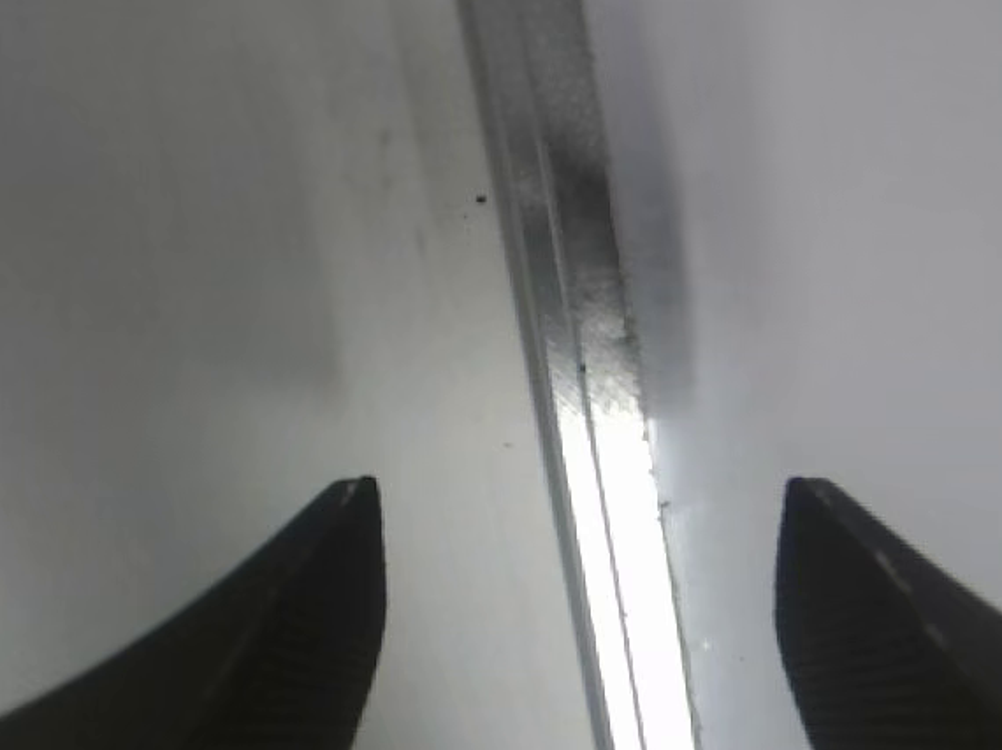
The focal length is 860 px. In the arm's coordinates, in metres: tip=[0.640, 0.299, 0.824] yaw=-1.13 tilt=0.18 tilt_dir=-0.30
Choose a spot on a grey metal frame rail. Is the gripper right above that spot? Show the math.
Grey metal frame rail: pixel (558, 325)
Spot straight below the gripper: (528, 413)
Error right in the picture: about 0.005 m
Error up in the picture: about 0.018 m
Picture right, in the arm's axes = (cos(yaw), sin(yaw)) = (cos(-1.13), sin(-1.13)) = (0.427, -0.904)
Picture up, in the arm's axes = (-sin(yaw), cos(yaw)) = (0.904, 0.427)
Move = error right * picture right + error up * picture up = 0.005 * (0.427, -0.904) + 0.018 * (0.904, 0.427) = (0.018, 0.003) m
Target = tip + move = (0.640, 0.299) + (0.018, 0.003) = (0.658, 0.302) m
Distance to move = sqrt(0.018^2 + 0.003^2) = 0.018 m
Lined up (within 0.02 m)? 0.018 < 0.02, so yes
